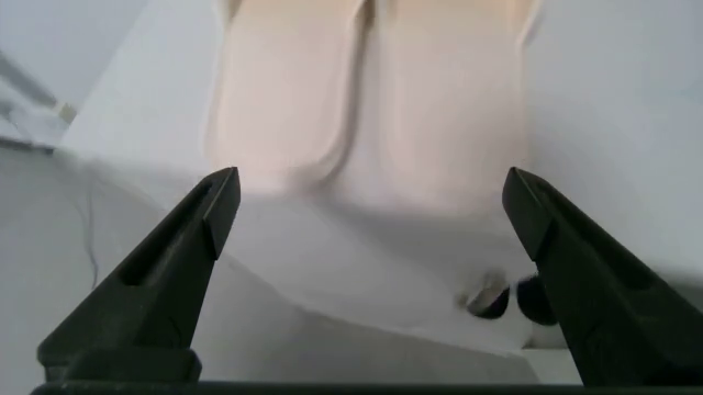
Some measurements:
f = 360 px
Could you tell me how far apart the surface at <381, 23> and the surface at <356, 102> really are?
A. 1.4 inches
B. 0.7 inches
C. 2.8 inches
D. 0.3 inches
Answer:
C.
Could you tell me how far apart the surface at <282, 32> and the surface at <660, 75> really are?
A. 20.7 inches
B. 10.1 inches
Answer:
B.
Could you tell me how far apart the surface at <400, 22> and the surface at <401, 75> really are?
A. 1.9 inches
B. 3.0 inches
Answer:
A.
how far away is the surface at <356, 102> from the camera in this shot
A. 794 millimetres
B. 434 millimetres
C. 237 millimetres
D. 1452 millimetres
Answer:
C.
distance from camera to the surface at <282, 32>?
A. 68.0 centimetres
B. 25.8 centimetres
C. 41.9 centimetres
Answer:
B.
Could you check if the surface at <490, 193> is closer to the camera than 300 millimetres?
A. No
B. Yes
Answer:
B.
